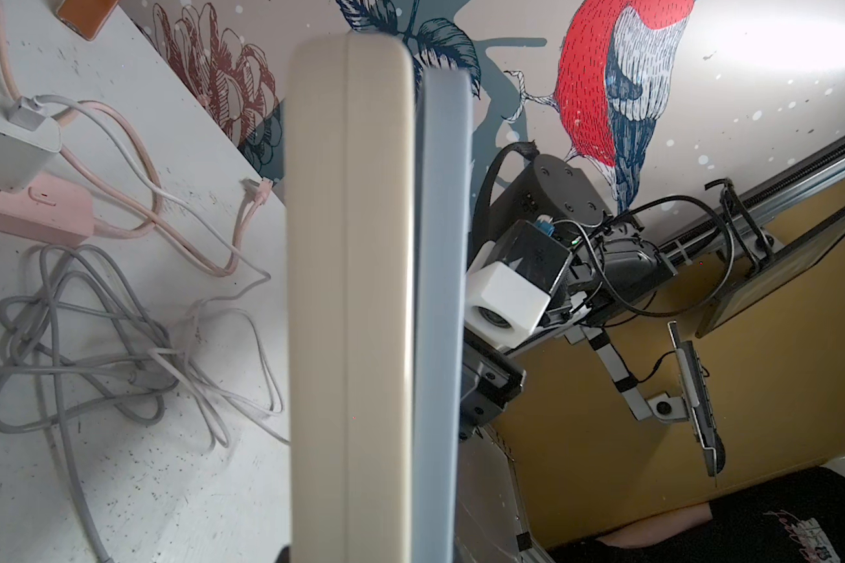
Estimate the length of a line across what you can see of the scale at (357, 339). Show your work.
Real size ≈ 2.6 cm
Edge pixels: (289, 372), (460, 372)
Size in pixels = 460 − 289 = 171 px
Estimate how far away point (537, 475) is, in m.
1.142
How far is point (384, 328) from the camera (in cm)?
6.1
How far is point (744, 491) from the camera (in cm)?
108.8
